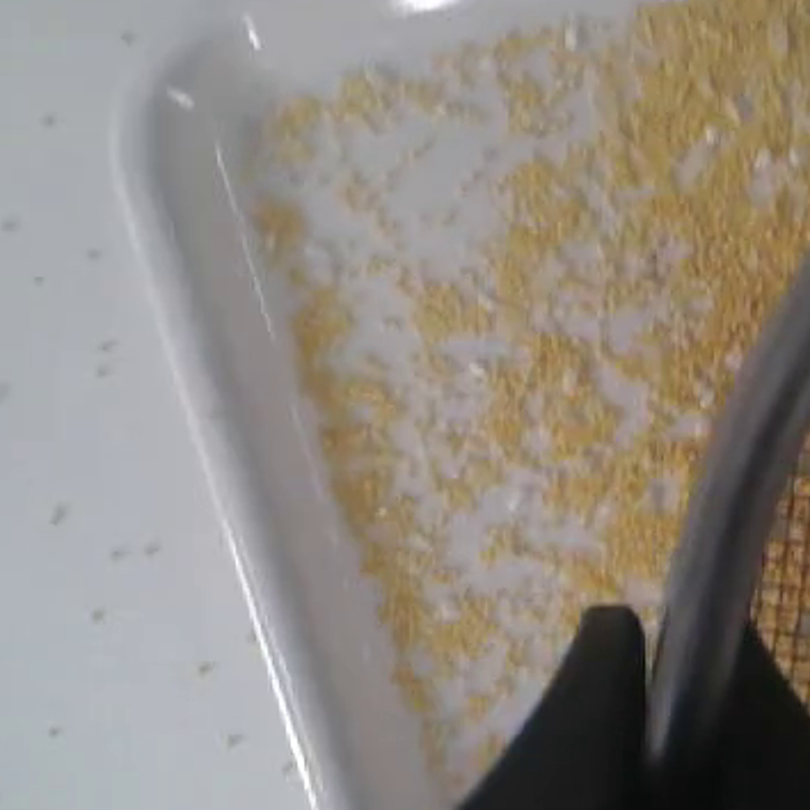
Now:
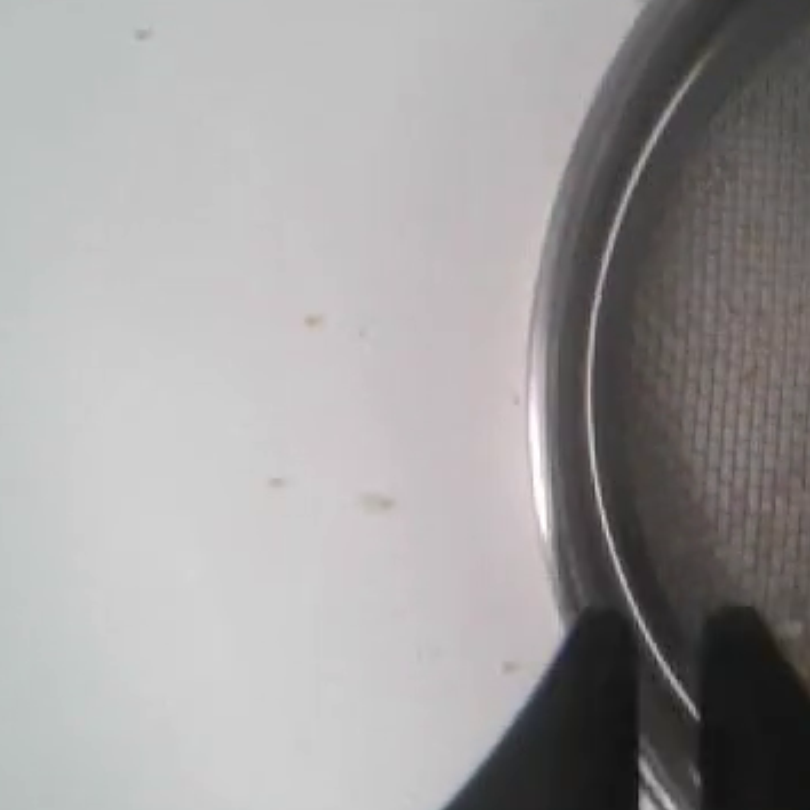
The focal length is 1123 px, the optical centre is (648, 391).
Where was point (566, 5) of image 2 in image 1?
out of view
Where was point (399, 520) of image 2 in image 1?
out of view
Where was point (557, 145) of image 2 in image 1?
out of view
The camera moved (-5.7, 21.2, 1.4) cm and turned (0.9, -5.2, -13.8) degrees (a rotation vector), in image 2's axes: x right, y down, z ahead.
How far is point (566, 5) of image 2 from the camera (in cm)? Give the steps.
In image 1: out of view, so can't triangulate
Depth ≈ 20.5 cm
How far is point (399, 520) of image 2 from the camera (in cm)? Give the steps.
In image 1: out of view, so can't triangulate
Depth ≈ 20.2 cm
